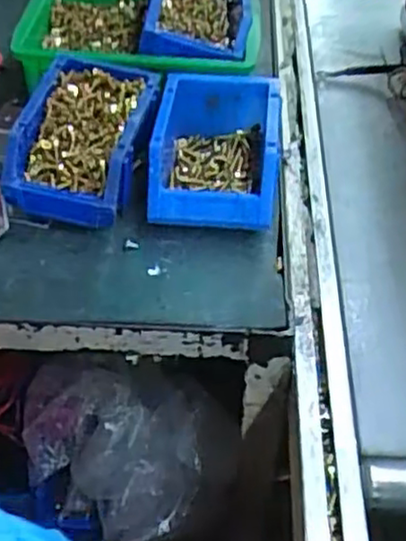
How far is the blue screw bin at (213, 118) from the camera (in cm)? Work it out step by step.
Endpoints: (213, 75), (213, 227)
Physical span ~ 14.3 cm
Apparent span = 227 - 75 = 152 px
Focal length ~ 700 px
Distance = focal length * physical span / apparent span = 700 * 14.3 / 152 = 65.9 cm
